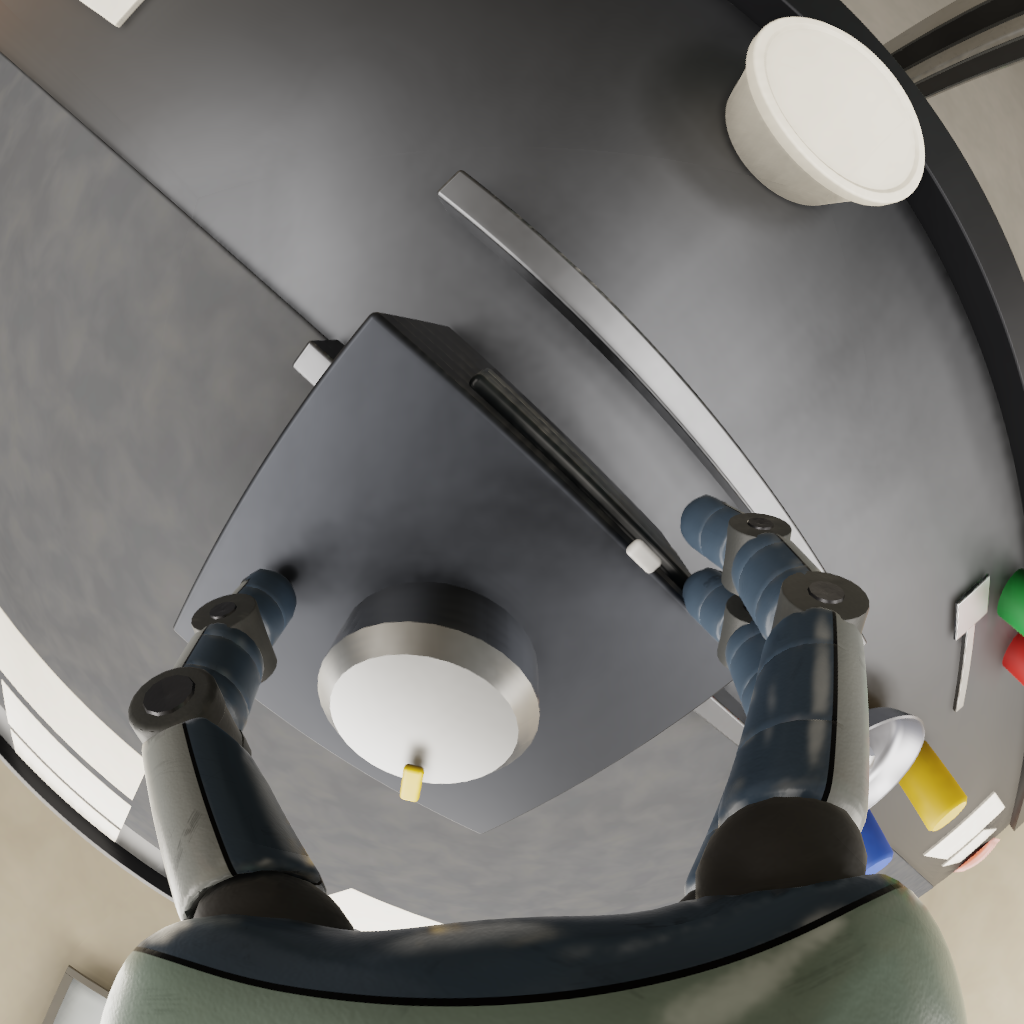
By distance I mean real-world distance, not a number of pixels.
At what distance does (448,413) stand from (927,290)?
0.32 m

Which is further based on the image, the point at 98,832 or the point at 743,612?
the point at 98,832

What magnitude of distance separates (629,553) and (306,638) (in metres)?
0.11

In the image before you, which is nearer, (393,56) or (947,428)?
(393,56)

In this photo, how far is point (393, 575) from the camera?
0.419 ft

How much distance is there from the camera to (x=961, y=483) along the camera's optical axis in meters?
0.23

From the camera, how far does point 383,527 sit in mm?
123

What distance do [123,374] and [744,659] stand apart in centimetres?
34.6

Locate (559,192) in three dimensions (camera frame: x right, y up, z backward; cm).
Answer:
(2.3, 15.6, -18.9)

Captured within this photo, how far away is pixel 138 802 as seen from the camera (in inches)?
15.93

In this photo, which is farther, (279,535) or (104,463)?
(104,463)

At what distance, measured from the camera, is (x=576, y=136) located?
177 millimetres

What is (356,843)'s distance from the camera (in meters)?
0.37

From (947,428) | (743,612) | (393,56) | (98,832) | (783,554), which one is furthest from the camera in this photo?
(98,832)

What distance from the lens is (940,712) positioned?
323 mm

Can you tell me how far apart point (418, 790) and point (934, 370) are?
0.37m

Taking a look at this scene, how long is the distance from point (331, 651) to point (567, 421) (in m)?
0.16

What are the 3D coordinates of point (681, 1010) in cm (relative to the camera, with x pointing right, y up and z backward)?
(1.1, -3.1, -1.5)

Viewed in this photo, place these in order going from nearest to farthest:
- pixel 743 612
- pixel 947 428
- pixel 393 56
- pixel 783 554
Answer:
pixel 783 554 → pixel 743 612 → pixel 393 56 → pixel 947 428

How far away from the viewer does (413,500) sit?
120mm

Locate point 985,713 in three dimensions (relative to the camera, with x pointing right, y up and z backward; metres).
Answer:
(0.618, -0.263, -0.336)

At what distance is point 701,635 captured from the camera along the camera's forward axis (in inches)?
5.27

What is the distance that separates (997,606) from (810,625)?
1.625 feet
